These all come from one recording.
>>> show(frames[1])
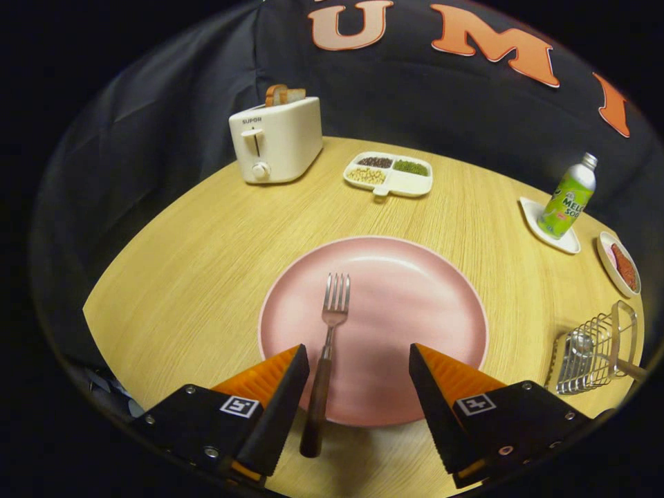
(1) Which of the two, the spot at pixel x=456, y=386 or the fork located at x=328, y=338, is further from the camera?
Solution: the fork located at x=328, y=338
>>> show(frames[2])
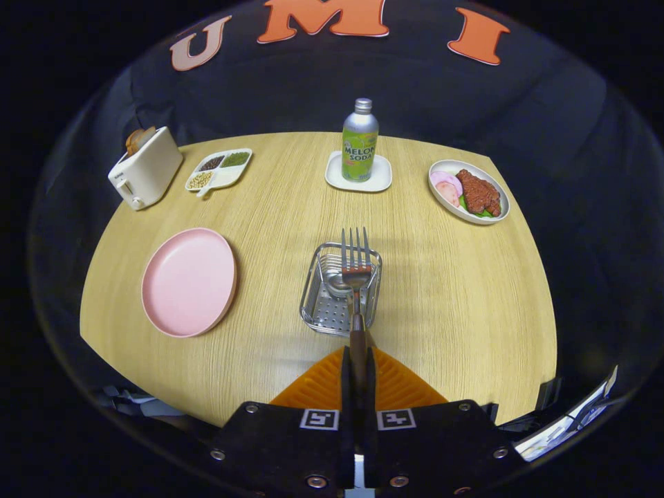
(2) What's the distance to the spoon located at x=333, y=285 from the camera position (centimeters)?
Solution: 28.5cm
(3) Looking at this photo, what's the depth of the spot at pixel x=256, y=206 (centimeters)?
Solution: 42.7cm
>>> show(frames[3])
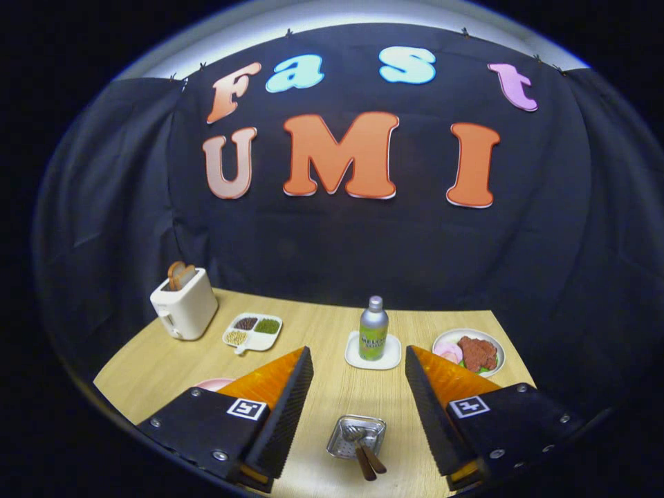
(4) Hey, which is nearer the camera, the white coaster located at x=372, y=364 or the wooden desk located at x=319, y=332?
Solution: the white coaster
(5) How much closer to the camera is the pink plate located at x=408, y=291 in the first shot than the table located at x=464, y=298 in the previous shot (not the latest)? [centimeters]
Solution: 7.8cm
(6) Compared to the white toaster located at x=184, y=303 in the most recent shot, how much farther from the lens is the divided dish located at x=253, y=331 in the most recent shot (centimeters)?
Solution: 8.5cm
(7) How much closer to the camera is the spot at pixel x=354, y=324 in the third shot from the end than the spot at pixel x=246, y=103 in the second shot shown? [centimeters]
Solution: 36.4cm
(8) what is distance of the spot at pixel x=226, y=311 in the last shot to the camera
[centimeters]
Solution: 70.3cm
